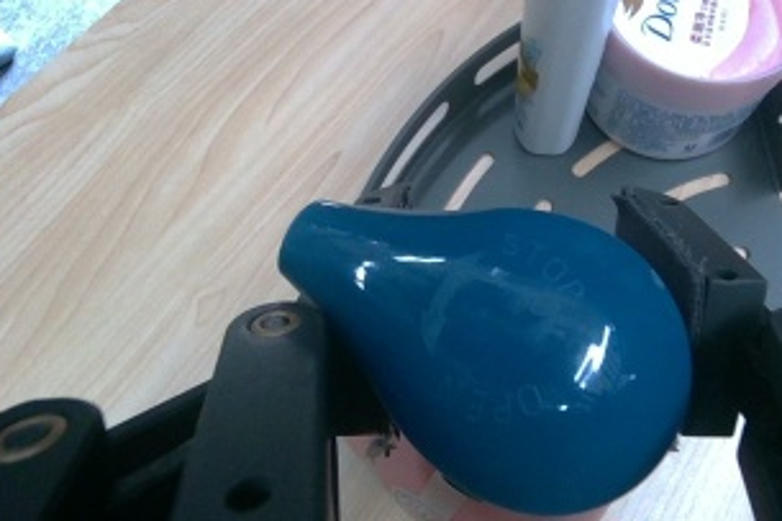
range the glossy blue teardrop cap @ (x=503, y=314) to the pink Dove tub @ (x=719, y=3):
0.228 metres.
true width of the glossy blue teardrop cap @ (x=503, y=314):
0.040 metres.
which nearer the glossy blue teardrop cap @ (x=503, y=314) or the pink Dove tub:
The glossy blue teardrop cap.
